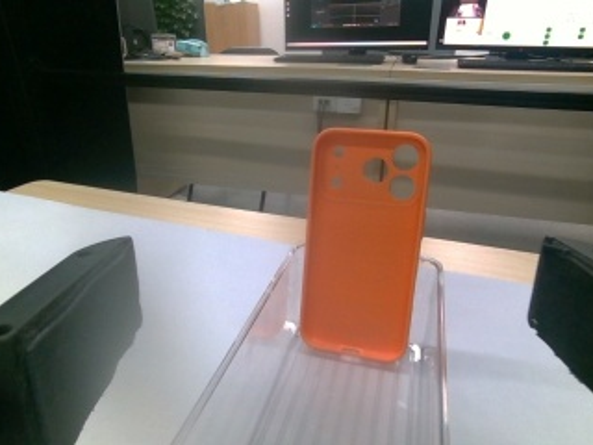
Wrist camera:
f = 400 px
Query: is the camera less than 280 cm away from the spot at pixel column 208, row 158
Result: yes
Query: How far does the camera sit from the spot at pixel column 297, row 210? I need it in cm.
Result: Roughly 204.4 cm from the viewpoint.
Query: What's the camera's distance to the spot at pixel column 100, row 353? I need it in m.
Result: The camera is 0.072 m from the spot at pixel column 100, row 353.
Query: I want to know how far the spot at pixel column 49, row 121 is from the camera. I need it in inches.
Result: It's about 54.7 in away.
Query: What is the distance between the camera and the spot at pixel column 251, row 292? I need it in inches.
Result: About 13.9 in.
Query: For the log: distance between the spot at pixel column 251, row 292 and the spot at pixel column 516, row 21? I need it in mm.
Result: 1564 mm or so.
